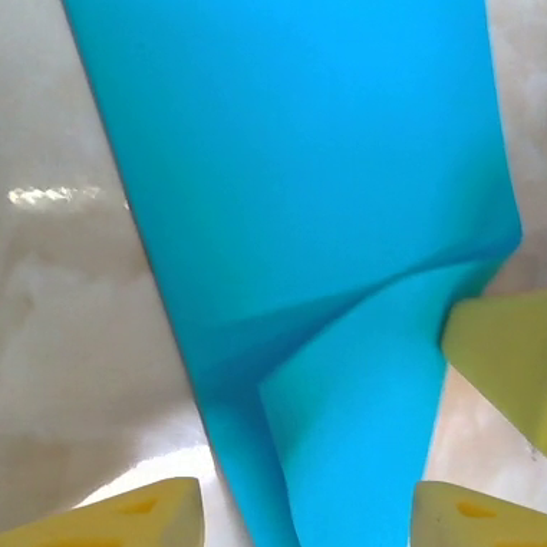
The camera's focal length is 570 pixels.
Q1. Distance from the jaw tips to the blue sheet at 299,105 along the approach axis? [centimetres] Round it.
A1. Roughly 5cm

